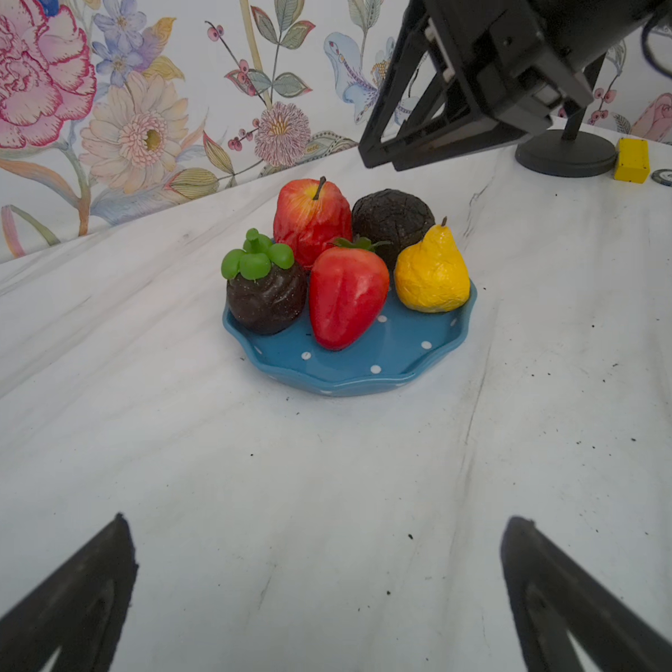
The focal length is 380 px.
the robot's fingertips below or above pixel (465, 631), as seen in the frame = above
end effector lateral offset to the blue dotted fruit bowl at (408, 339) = 6.5 cm right
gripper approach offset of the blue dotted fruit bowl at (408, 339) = 18.0 cm
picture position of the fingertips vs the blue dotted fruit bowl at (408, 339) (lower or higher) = lower
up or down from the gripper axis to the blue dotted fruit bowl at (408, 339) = down
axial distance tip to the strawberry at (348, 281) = 17.6 cm
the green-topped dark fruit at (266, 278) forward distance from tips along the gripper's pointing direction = 17.9 cm
